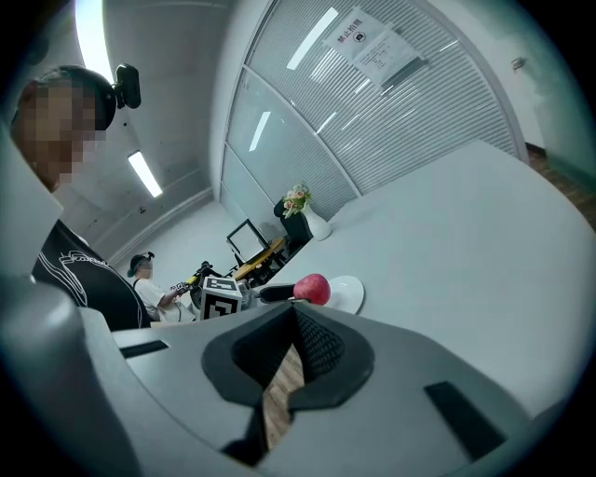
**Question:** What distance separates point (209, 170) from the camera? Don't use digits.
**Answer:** Two hundred seventy-six centimetres

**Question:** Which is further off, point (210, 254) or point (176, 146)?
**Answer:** Point (210, 254)

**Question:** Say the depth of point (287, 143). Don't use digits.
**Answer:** One hundred seventeen centimetres

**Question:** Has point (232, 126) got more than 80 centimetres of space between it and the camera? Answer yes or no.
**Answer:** Yes

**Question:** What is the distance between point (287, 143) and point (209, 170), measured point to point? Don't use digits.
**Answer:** Two hundred fifty-eight centimetres

